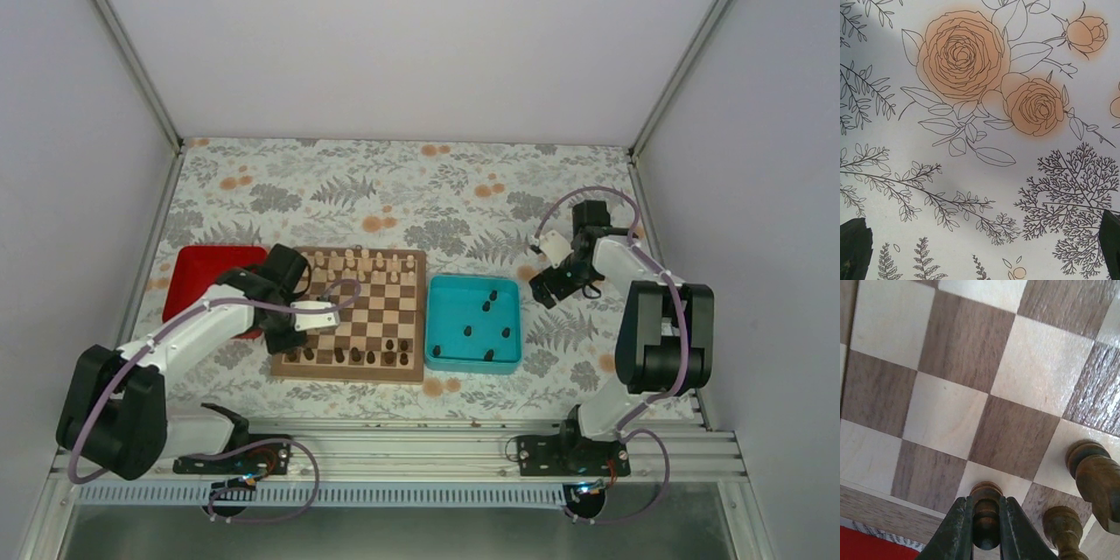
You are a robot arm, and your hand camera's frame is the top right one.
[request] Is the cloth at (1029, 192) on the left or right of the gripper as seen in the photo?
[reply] right
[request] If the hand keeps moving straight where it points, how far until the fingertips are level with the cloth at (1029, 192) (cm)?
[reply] 3.3 cm
